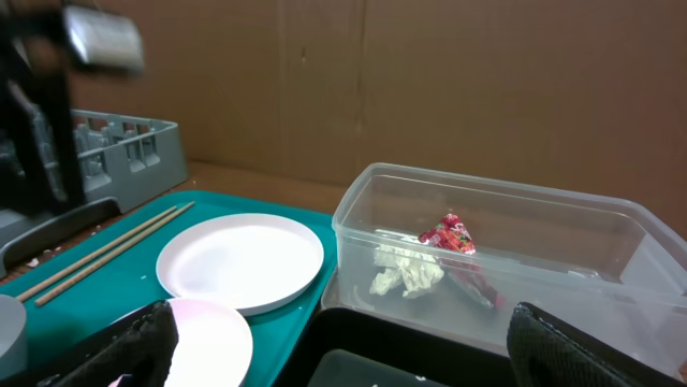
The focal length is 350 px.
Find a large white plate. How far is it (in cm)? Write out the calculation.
Position in the image: (242, 261)
Endpoints: (157, 264), (321, 264)
Size in pixels = 321 − 157 = 164 px
Physical size ≈ 17.9 cm
Depth = focal length × physical size ÷ size in pixels = 350 × 17.9 ÷ 164 = 38.2 cm
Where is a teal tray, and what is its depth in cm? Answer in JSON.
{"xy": [120, 288], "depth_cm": 36.7}
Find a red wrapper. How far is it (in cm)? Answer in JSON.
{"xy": [447, 237], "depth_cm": 42.5}
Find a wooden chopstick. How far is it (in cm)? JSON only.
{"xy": [125, 246], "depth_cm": 42.6}
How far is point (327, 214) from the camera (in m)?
0.514
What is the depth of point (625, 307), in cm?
25.9
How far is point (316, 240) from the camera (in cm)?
44.3
